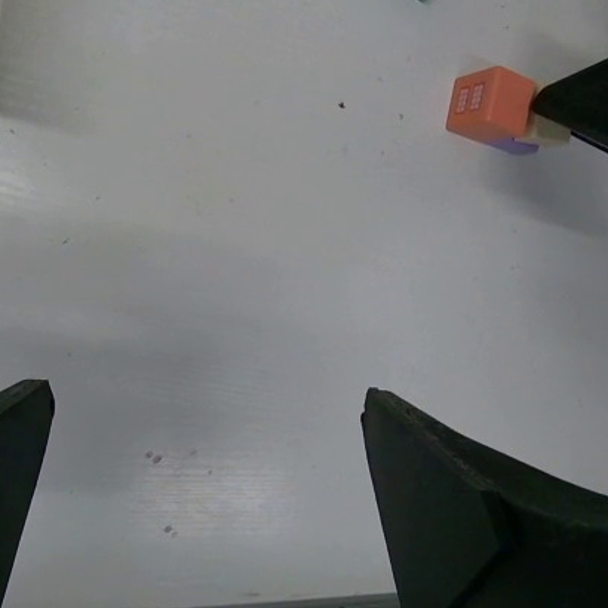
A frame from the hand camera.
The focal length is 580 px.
Please check if the orange block at (491, 98)'s width goes beyond 1.7 centimeters.

Yes.

how far the orange block at (491, 98) from the purple block at (512, 146)
Measure in centimetres. Use a full sentence.

The vector from the orange block at (491, 98) to the purple block at (512, 146) has a length of 4.6 centimeters.

